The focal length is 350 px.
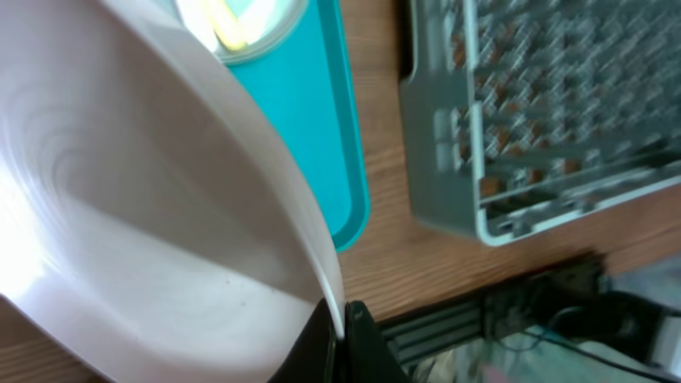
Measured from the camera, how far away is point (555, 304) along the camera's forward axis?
1.346ft

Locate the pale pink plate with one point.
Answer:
(139, 202)

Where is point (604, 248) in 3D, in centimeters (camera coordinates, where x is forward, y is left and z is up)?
(54.9, -42.3, -9.0)

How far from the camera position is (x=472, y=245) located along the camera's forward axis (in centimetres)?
44.5

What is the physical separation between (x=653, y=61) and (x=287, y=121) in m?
0.52

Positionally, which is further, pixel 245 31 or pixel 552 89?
pixel 552 89

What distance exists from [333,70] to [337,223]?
155 millimetres

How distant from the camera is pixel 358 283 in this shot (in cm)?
39.1

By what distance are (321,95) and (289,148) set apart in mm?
61

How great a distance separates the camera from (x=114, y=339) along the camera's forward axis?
151 mm

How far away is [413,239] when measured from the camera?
41.1 centimetres

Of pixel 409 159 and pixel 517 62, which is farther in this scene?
pixel 517 62

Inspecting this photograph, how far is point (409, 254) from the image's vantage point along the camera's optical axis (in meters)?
0.41

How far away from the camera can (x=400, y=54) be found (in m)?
0.37

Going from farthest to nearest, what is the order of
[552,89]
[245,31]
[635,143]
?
1. [635,143]
2. [552,89]
3. [245,31]

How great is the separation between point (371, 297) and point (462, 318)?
127 mm

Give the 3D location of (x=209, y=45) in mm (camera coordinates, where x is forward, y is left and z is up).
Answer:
(283, 109, 121)

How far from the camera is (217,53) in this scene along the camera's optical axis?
0.944 ft
